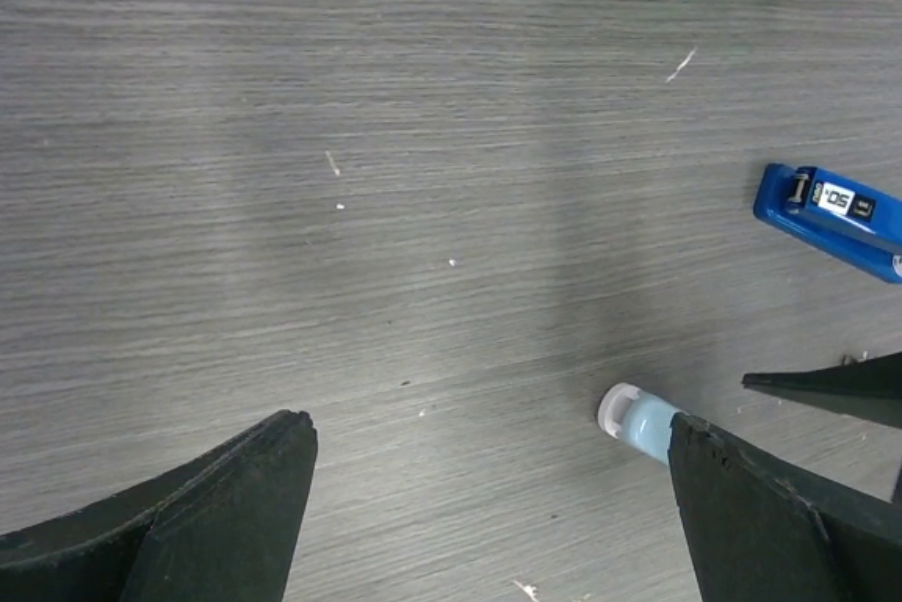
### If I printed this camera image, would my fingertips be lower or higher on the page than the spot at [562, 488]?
The fingertips are higher in the camera image.

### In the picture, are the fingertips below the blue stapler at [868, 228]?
Yes.

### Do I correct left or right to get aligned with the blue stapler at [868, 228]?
Right, that's it.

